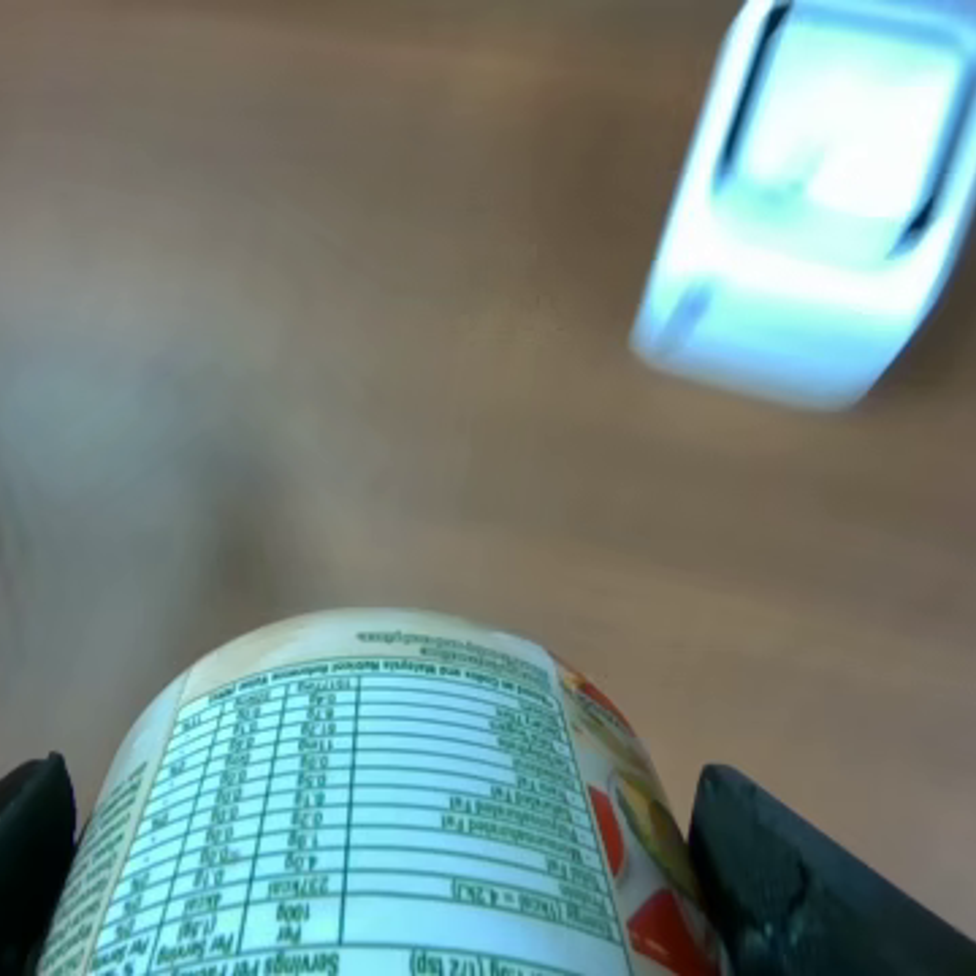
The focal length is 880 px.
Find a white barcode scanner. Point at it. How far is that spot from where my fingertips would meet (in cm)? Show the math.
Where the fingertips would meet: at (380, 807), depth ≈ 9.5 cm
White barcode scanner: at (863, 90), depth ≈ 29.2 cm
Ahead = object depth - fingertip depth = 29.2 - 9.5 = 19.7 cm
Right of the fingertips ≈ 16.1 cm
Down from the fingertips ≈ -16.7 cm
Straight-line distance = √(ahead² + right² + down²) = √(19.7² + 16.1² + (-16.7)²) = 30.4 cm
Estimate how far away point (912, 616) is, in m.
0.319
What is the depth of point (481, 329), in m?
0.372
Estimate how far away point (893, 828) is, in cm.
30.0
